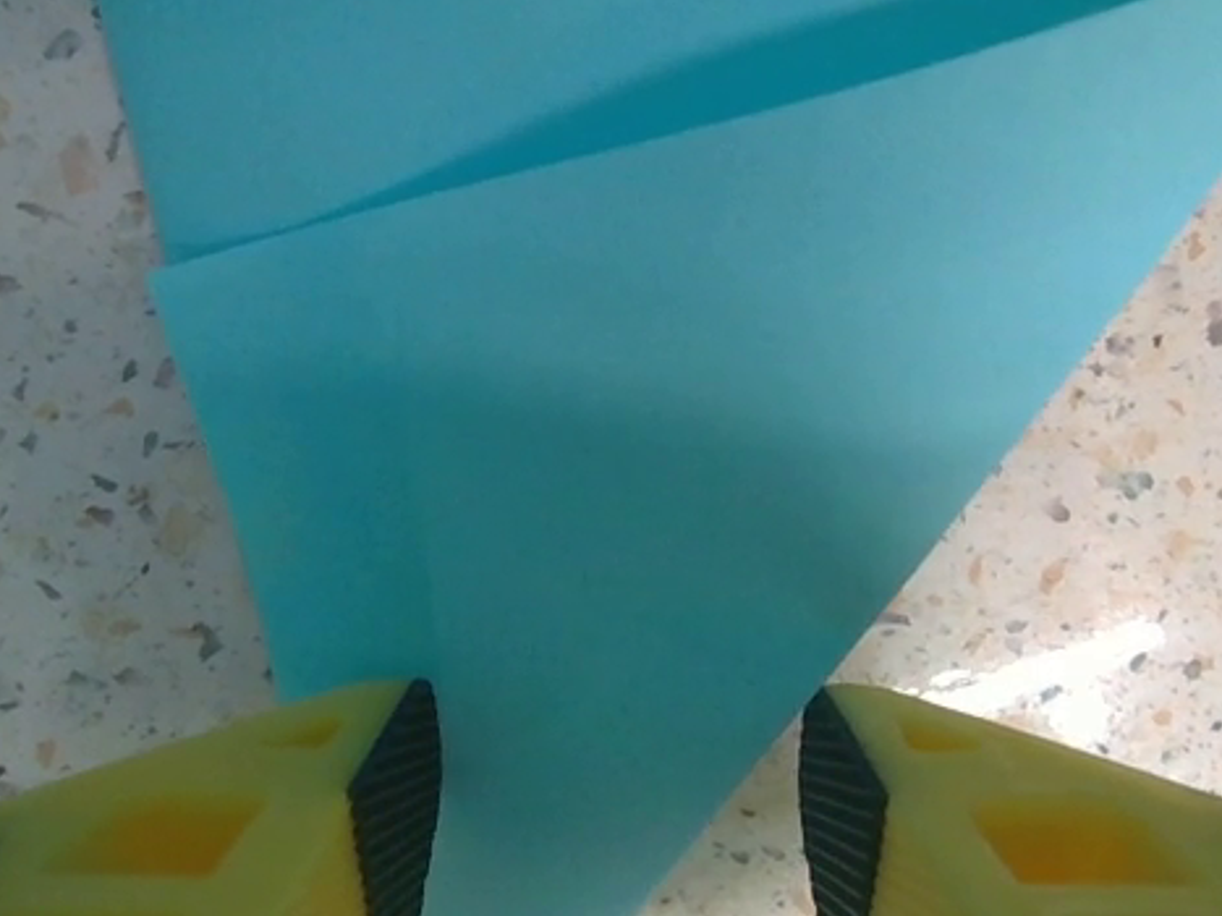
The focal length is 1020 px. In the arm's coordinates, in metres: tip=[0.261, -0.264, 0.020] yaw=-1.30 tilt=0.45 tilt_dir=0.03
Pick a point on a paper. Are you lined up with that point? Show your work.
Paper: at (595, 420)
Going straight down, the gripper lands at: (607, 694)
Offset right in the image ≈ -0.001 m
Offset up in the image ≈ 0.028 m
Image right, in the arm's axes = (cos(yaw), sin(yaw)) = (cos(-1.30), sin(-1.30)) = (0.267, -0.964)
Image up, in the arm's axes = (-sin(yaw), cos(yaw)) = (0.964, 0.267)
Move = offset right × image right + offset up × image up = -0.001 × (0.267, -0.964) + 0.028 × (0.964, 0.267) = (0.027, 0.008) m
Target = tip + move = (0.261, -0.264) + (0.027, 0.008) = (0.288, -0.256) m
Length of the move = √(0.027² + 0.008²) = 0.028 m
Lined up (within 0.02 m)? 0.028 ≥ 0.02, so no
